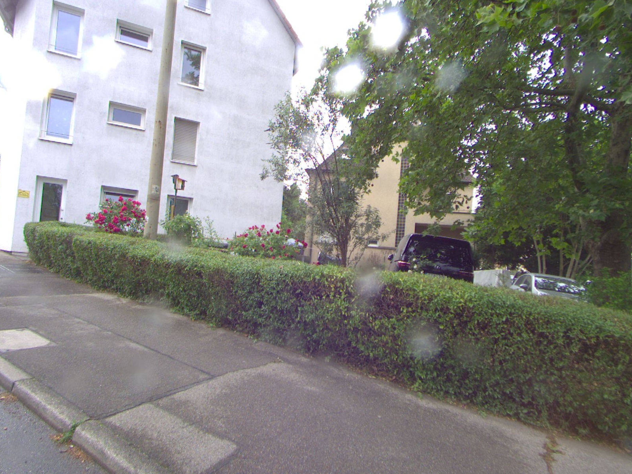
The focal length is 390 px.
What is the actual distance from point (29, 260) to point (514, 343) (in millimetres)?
11446

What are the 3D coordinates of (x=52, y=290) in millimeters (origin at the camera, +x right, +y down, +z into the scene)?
(-4985, 966, 7084)

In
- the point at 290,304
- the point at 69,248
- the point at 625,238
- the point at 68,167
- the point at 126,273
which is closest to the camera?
the point at 290,304

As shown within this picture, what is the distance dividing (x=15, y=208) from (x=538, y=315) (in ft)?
45.7

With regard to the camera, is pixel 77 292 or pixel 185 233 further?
pixel 185 233

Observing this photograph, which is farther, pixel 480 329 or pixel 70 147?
pixel 70 147

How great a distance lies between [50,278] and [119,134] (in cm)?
633

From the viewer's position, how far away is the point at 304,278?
4.73 metres

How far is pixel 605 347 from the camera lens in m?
3.23

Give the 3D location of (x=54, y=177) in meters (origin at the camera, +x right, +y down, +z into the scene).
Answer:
(-8.37, -1.82, 12.07)

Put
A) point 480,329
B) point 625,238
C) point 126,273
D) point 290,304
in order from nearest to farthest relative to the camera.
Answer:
point 480,329
point 290,304
point 126,273
point 625,238

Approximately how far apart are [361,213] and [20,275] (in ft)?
24.2

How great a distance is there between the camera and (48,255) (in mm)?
9457

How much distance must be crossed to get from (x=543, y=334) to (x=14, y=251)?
547 inches

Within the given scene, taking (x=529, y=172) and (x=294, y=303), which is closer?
(x=294, y=303)

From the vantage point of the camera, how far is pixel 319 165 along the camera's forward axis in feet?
23.5

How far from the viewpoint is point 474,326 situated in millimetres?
3655

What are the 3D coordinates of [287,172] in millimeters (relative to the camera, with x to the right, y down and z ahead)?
(-533, -1140, 7202)

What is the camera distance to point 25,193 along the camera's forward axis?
11.7m

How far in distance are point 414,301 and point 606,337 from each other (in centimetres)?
151

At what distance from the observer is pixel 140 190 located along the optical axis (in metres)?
13.2

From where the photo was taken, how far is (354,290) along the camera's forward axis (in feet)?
14.1

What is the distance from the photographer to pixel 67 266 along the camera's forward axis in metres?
8.44
